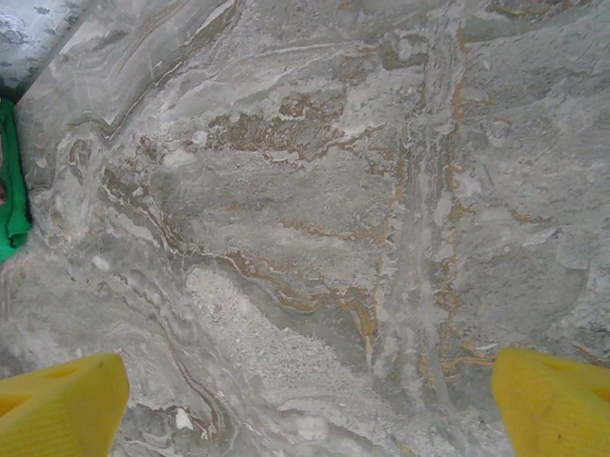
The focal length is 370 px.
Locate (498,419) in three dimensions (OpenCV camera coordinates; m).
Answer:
(0.093, 0.092, 0.178)

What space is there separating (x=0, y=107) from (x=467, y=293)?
2.000 ft

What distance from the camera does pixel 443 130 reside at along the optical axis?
190 mm

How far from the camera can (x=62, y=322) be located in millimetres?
429

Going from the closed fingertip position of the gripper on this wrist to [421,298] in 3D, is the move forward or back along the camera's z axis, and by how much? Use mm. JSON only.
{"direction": "forward", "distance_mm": 104}

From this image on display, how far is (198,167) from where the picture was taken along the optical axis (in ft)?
0.963

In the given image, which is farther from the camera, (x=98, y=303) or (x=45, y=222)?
(x=45, y=222)

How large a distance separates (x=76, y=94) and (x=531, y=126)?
435mm

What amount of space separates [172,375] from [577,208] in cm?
30.9

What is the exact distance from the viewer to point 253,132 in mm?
262

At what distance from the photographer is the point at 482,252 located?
7.12 inches

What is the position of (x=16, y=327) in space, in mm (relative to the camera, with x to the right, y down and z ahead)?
(-397, 136, 504)

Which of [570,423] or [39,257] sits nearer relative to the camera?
[570,423]

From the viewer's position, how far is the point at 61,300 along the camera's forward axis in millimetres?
428

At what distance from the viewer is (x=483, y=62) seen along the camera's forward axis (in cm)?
17.9

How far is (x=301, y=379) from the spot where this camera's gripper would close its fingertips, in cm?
16.1

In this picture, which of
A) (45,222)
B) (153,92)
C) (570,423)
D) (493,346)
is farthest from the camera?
(45,222)

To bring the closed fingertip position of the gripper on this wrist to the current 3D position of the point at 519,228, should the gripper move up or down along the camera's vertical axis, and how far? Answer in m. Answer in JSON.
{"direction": "up", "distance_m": 0.035}

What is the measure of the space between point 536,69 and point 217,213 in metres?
0.215

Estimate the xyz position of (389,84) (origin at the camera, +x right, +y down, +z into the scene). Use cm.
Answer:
(4.6, -8.0, 20.6)

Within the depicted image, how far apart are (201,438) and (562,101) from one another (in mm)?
328

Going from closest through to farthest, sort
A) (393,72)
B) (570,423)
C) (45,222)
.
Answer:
(570,423)
(393,72)
(45,222)

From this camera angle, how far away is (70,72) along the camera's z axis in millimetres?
409

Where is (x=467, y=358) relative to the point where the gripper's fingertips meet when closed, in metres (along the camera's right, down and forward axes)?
(0.080, 0.030, 0.092)

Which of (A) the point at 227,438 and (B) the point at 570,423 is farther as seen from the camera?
(A) the point at 227,438

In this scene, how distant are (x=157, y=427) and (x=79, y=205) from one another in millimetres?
244

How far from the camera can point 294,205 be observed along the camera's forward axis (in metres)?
0.243
